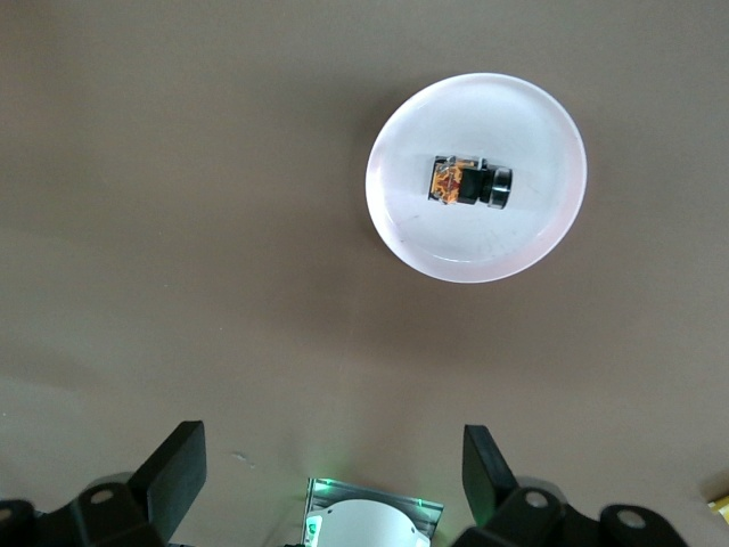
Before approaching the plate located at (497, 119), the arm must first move 11.9 centimetres right and 16.4 centimetres up.
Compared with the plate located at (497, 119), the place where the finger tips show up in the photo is lower.
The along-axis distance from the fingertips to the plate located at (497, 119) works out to 21.5 centimetres.
